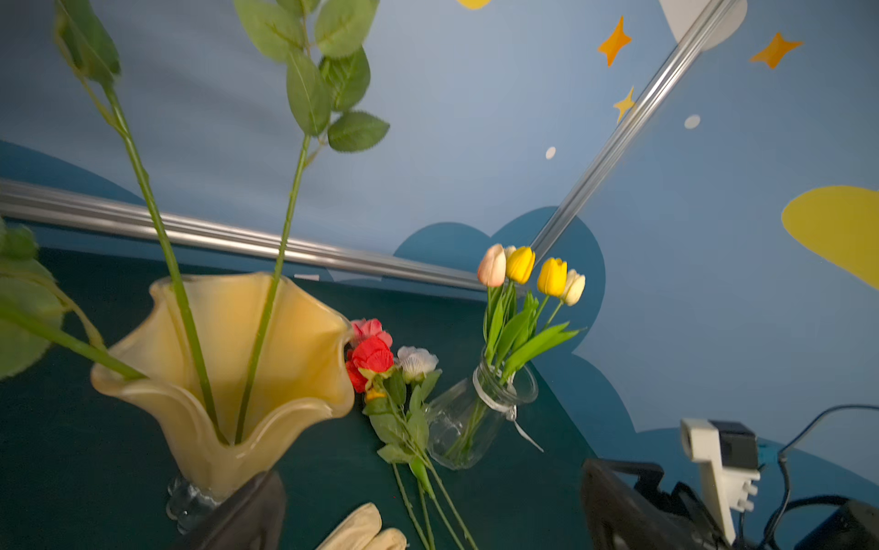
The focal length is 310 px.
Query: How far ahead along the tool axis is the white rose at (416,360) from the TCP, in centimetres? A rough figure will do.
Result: 35
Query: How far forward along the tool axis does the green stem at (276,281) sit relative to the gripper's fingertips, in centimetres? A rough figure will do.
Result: 16
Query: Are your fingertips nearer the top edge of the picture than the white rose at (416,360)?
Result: no
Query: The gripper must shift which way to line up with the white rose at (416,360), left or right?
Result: left
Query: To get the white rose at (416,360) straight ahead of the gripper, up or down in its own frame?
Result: down
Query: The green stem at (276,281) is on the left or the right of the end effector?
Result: left
